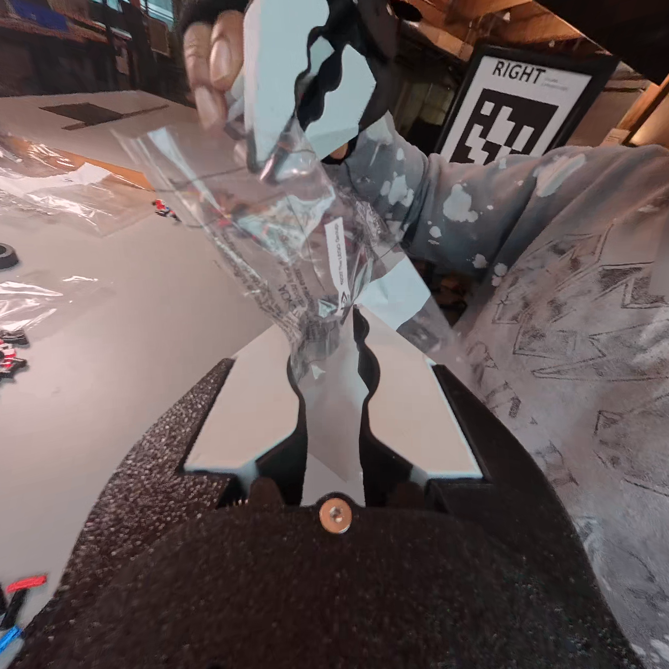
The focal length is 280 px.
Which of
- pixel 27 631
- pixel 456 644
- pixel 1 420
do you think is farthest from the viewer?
pixel 1 420

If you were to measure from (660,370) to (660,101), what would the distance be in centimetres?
595.9

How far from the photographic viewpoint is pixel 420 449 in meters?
0.068

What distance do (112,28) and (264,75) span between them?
5.199 metres

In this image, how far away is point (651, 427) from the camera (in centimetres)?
17.7

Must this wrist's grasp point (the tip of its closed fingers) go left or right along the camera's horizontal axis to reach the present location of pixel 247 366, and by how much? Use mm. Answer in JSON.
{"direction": "left", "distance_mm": 29}

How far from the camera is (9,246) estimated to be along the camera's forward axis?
0.340m

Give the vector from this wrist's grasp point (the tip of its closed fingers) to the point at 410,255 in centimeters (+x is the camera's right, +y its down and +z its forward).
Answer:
(11.9, -11.0, 28.9)

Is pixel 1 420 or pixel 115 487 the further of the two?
pixel 1 420

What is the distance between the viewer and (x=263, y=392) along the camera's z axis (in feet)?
0.272

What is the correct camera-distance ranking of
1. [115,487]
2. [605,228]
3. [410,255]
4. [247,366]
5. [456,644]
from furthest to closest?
[410,255] → [605,228] → [247,366] → [115,487] → [456,644]

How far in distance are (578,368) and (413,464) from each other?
23.4 centimetres

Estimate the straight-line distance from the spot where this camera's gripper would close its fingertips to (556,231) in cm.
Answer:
28.3

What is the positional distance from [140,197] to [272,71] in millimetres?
594

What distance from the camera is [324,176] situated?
0.390ft

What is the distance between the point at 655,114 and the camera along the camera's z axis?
12.473ft

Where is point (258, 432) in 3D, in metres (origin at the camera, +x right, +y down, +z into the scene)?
(-0.019, 0.025, 0.071)

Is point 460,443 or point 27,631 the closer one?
point 460,443

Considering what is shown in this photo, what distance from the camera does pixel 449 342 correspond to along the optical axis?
1.049 feet

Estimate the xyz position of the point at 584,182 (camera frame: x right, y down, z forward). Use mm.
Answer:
(257, -156, 288)

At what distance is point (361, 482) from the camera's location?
0.267 metres

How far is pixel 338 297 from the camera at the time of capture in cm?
11.7

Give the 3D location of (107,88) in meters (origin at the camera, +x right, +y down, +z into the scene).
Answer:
(-2.605, -2.825, 3.221)

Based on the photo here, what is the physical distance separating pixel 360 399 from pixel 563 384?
19.6cm

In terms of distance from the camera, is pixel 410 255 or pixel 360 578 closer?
pixel 360 578

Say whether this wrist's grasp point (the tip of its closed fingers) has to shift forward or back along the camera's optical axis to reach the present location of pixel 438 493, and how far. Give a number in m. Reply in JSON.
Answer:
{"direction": "back", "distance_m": 0.093}

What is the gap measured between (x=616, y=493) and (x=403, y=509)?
0.224 metres
